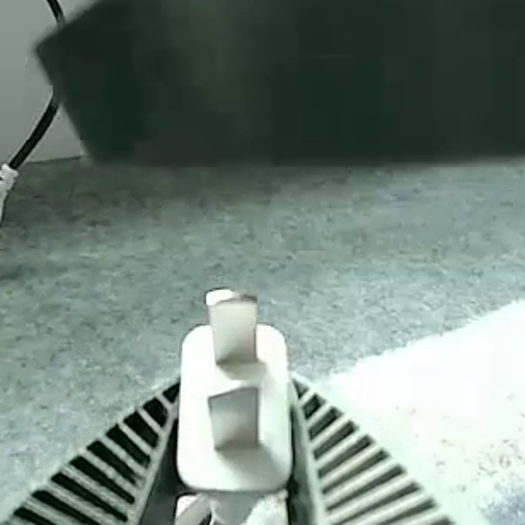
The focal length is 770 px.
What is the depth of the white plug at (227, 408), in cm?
12.0
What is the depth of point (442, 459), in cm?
31.3
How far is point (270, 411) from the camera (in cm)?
11.4
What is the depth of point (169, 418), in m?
0.117
